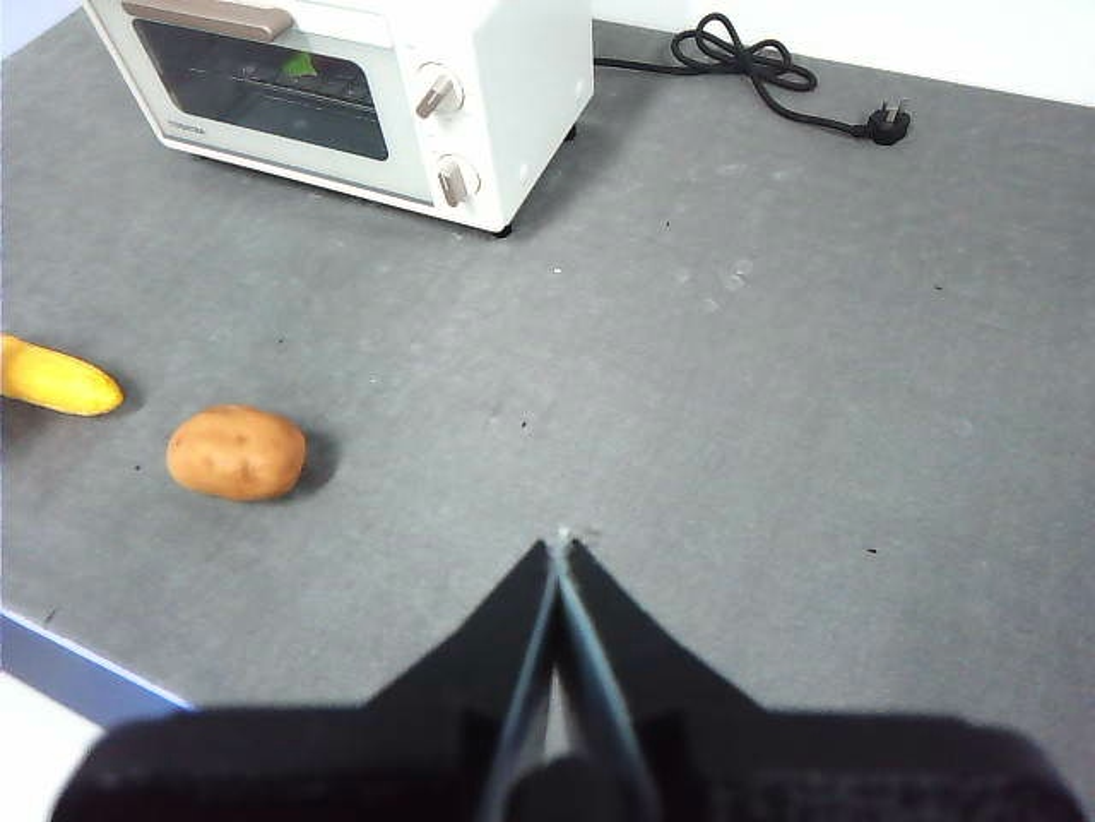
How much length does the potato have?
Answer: approx. 8.8 cm
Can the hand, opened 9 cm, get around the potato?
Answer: yes
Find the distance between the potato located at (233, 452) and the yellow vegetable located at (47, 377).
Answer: approx. 18.2 cm
